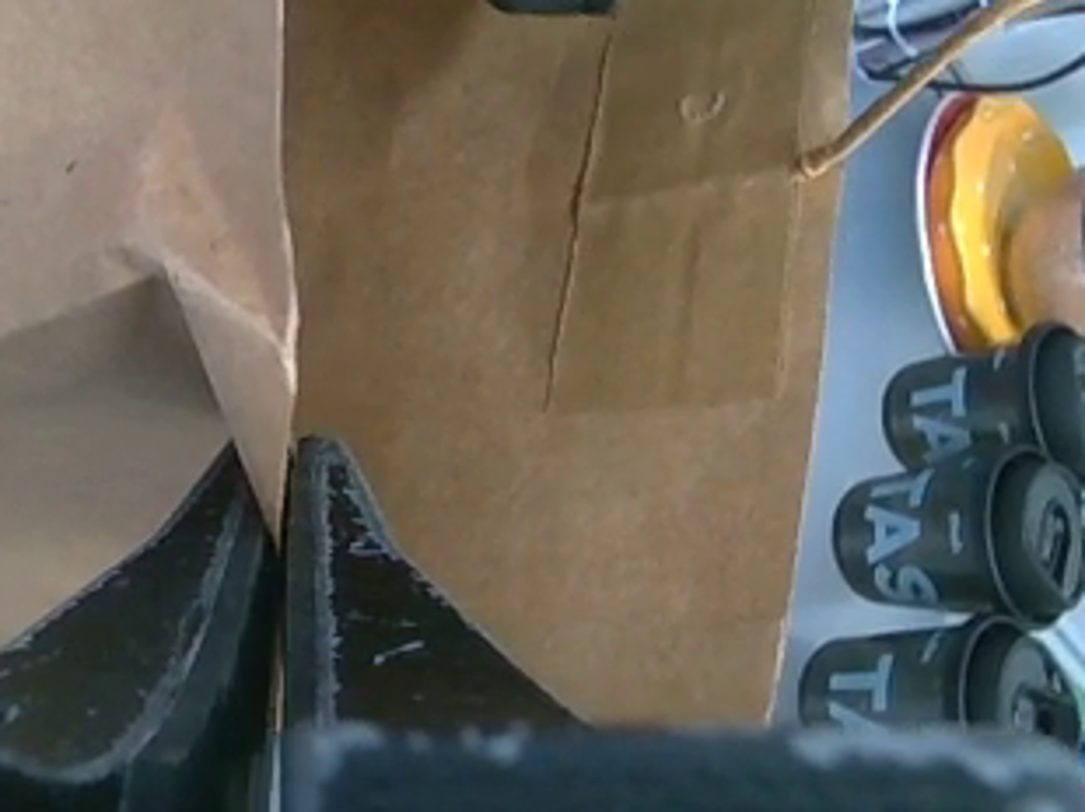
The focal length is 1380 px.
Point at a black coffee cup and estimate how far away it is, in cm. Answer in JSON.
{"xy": [985, 530], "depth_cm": 64.5}
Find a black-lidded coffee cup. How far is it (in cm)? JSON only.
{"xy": [974, 670], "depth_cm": 61.3}
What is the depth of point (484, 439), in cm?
22.4
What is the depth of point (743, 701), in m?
0.201
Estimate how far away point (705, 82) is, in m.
0.233
